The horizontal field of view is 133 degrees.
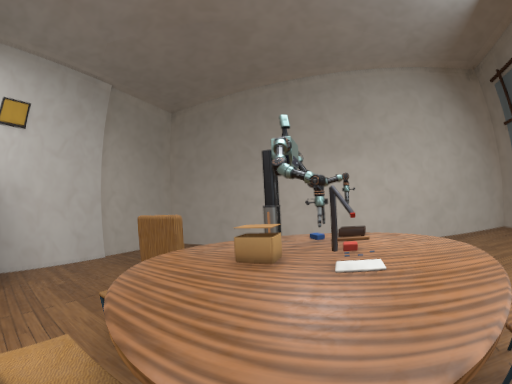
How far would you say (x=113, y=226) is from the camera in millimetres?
4237

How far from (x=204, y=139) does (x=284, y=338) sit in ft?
19.424

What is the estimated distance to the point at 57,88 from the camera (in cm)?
274.2

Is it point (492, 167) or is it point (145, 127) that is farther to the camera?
point (145, 127)

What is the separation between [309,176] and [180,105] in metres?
5.855

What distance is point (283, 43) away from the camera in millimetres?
3530

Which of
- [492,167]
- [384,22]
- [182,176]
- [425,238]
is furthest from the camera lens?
[182,176]

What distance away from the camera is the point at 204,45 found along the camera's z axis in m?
3.438

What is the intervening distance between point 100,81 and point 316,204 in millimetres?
5370

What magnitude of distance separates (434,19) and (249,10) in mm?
3350

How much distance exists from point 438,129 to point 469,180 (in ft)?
4.497

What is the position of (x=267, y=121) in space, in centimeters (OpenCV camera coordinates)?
(27.7, -169.9, 511.2)

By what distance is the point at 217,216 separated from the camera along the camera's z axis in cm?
552.4

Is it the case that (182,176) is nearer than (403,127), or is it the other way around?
(403,127)

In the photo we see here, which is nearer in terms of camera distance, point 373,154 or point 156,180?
point 373,154

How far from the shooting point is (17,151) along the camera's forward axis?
2107 mm

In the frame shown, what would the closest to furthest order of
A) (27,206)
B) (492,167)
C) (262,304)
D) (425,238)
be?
(262,304) < (425,238) < (27,206) < (492,167)

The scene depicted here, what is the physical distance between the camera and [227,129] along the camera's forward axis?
18.099 feet

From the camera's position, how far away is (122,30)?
253.5cm

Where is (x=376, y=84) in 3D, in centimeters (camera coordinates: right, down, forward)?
(278.6, -248.6, 413.7)

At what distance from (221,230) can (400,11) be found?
6.126 metres

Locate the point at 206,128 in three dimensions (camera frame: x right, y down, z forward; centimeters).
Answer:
(-136.0, -174.5, 577.1)

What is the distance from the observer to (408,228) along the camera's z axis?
3831 millimetres
